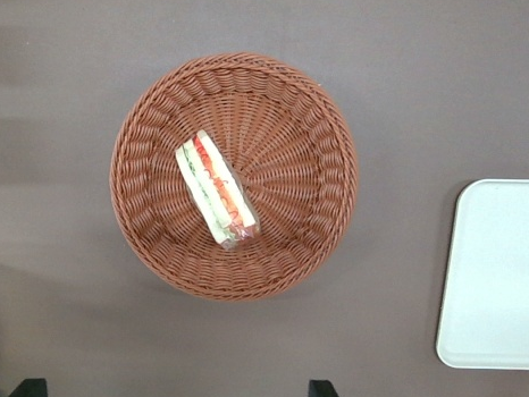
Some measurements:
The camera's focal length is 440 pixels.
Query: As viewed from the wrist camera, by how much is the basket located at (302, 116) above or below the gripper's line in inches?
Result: up by 5.7
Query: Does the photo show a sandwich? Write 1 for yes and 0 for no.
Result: 1
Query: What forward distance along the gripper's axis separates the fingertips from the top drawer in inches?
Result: not visible
